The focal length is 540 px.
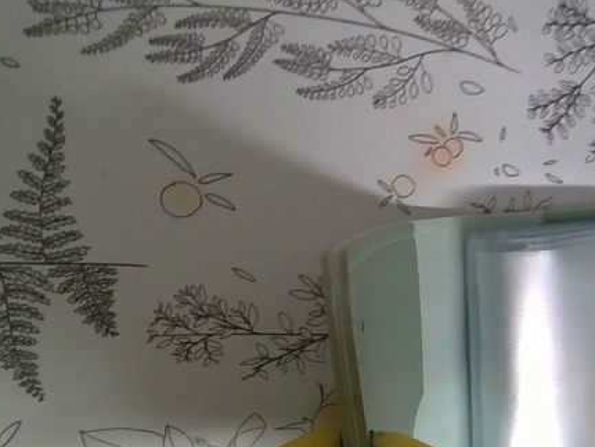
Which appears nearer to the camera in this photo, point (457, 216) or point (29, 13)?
point (29, 13)

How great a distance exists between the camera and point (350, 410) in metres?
0.09

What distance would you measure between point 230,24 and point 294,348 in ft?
0.24

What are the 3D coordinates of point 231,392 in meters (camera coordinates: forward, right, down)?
(0.124, -0.015, 0.039)

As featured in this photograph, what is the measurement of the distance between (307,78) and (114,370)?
0.08 meters

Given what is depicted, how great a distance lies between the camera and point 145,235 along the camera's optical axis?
0.12m

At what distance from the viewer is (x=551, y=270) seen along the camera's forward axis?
4.82 inches

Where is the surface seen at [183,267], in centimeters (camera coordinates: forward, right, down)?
(12.1, -2.5, 1.0)

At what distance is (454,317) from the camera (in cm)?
12.7

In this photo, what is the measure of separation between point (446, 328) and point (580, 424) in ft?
0.15

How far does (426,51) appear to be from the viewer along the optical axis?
0.431ft

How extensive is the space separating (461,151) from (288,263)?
0.05 meters

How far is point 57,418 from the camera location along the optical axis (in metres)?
0.12

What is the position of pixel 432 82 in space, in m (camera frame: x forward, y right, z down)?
(0.132, 0.033, -0.034)

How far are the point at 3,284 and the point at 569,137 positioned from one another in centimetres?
14.1

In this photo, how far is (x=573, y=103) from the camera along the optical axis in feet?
0.47

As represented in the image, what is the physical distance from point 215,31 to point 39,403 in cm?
8.7

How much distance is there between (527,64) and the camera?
0.452 feet

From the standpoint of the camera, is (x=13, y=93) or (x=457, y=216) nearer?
(x=13, y=93)

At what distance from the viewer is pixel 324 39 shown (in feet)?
0.41

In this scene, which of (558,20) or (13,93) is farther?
(558,20)
